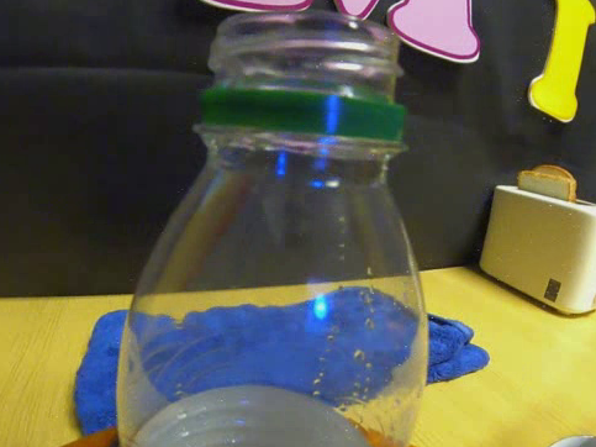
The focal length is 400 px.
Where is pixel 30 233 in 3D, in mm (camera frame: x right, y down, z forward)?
(-251, 7, 311)

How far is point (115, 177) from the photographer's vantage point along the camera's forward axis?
327 mm

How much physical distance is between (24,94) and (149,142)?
127 mm

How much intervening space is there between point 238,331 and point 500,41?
580mm

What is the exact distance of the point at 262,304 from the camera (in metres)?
0.067

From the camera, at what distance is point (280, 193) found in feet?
0.225

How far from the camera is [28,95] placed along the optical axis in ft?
0.860

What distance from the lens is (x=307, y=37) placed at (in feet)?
0.215

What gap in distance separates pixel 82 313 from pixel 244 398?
348mm

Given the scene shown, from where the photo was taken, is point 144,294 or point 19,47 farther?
point 19,47

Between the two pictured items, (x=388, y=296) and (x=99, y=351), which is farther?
(x=99, y=351)

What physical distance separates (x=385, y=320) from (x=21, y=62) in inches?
13.71

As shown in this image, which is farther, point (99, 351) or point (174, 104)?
point (174, 104)

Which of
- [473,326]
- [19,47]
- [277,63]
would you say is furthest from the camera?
[473,326]

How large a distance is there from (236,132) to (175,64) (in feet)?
0.962

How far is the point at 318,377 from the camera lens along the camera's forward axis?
68 millimetres

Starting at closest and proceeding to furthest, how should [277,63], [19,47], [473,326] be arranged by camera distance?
1. [277,63]
2. [19,47]
3. [473,326]

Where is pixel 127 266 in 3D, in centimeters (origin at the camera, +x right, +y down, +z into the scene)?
(-17.1, 4.8, 36.9)

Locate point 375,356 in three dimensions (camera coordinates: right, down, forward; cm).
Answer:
(1.6, 2.8, 7.1)

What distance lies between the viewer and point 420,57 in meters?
0.413

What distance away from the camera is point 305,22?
65mm

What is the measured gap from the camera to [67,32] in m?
0.255

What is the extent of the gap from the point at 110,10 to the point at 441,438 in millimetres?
475
